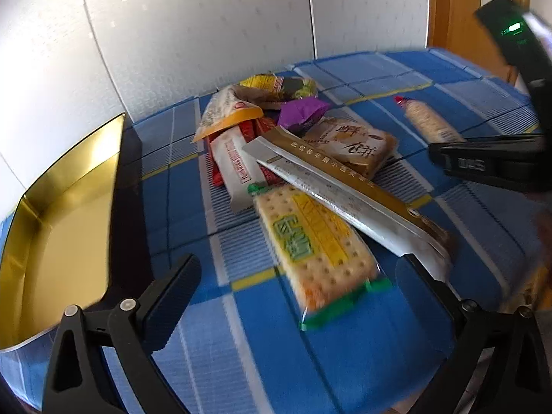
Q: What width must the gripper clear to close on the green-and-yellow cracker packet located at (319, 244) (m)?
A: Maybe 0.049 meters.
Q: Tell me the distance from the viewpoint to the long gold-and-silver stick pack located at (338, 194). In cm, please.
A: I'd say 15.0 centimeters.
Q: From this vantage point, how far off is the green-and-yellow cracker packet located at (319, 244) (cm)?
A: 13.8 centimeters, roughly.
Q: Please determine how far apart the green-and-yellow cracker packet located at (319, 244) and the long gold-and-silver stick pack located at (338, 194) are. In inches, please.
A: About 1.4 inches, straight-line.
